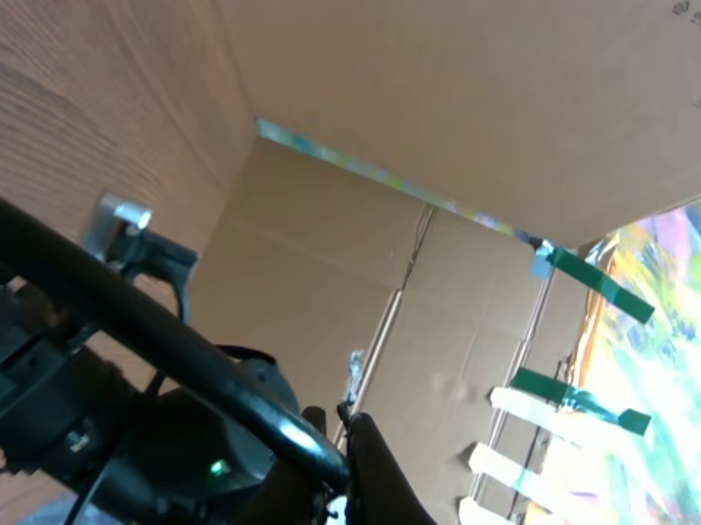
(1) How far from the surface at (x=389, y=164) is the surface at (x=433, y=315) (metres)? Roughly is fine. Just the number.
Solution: 0.34
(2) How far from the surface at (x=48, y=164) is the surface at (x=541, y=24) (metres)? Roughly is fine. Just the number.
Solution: 0.52
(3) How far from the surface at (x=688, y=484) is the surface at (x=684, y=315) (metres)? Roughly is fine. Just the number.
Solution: 0.37
